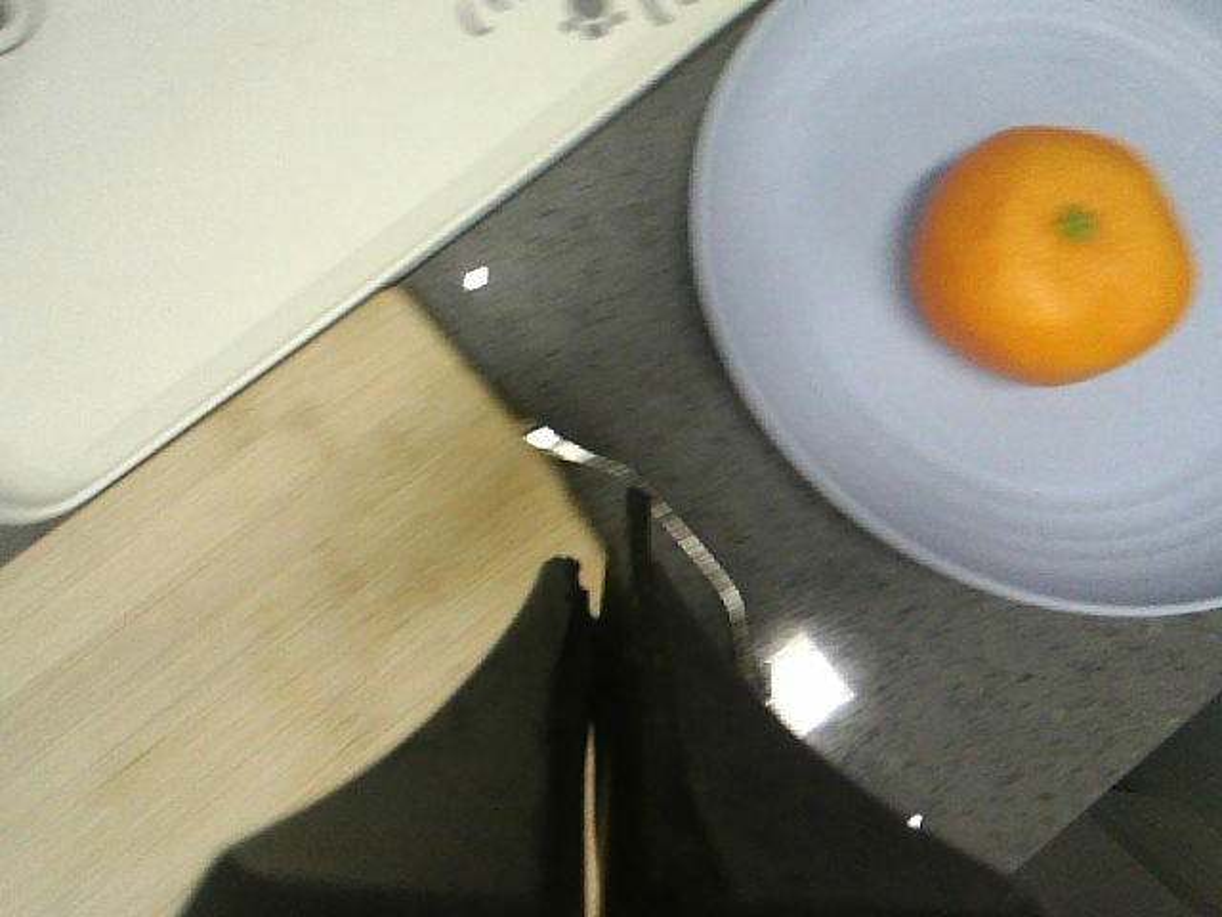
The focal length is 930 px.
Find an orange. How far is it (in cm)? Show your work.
Location: (1051, 262)
Opposite edges: (986, 139), (1102, 371)
Apparent span = √((1102 − 986)² + (371 − 139)²) = 259 px
Physical span ≈ 7.1 cm
Distance from the camera = focal length × physical span ÷ apparent span = 930 × 7.1 ÷ 259 = 25.5 cm
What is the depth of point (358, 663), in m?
0.28
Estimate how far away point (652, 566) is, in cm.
11.4
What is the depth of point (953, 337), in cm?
27.1
